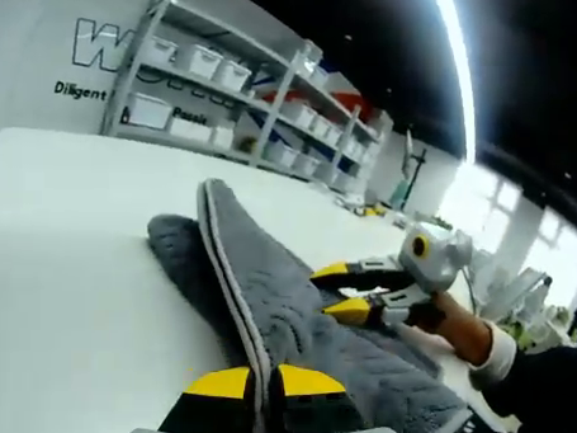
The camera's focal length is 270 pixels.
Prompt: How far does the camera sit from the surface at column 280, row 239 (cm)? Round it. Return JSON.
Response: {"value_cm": 47}

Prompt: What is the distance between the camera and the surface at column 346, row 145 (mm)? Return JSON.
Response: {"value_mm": 3968}

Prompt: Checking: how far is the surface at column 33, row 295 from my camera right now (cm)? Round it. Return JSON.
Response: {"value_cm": 12}

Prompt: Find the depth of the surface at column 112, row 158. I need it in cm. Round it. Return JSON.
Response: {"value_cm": 55}

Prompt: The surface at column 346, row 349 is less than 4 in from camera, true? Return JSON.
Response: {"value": false}

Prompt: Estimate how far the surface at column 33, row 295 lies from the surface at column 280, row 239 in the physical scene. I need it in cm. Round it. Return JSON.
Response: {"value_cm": 39}

